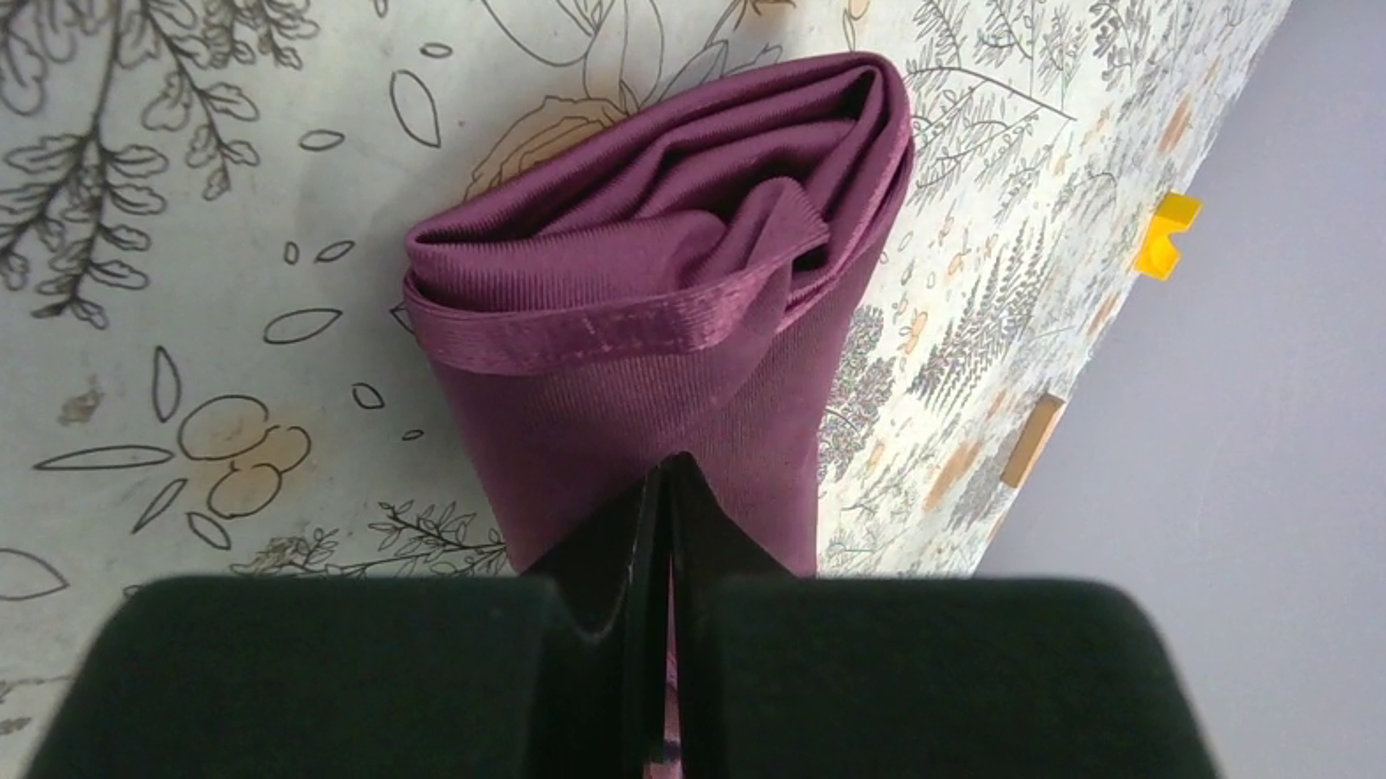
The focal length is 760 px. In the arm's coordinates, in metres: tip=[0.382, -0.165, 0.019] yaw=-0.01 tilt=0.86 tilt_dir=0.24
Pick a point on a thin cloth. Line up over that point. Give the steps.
Thin cloth: at (637, 284)
Spot straight below the gripper: (634, 439)
Error right in the image ~ -0.008 m
Error up in the image ~ 0.046 m
Image right, in the arm's axes = (cos(yaw), sin(yaw)) = (cos(-0.01), sin(-0.01)) = (1.000, -0.010)
Image up, in the arm's axes = (-sin(yaw), cos(yaw)) = (0.010, 1.000)
Move = error right * image right + error up * image up = -0.008 * (1.000, -0.010) + 0.046 * (0.010, 1.000) = (-0.008, 0.046) m
New position = tip + move = (0.382, -0.165) + (-0.008, 0.046) = (0.374, -0.119) m
Length of the move = sqrt((-0.008)**2 + 0.046**2) = 0.047 m
Lined up to begin with (within 0.02 m)? 0.047 >= 0.02, so no
